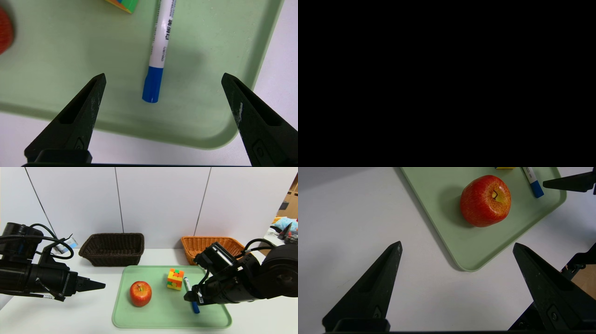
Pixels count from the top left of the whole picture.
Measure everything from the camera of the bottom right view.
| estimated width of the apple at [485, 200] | 8.1 centimetres |
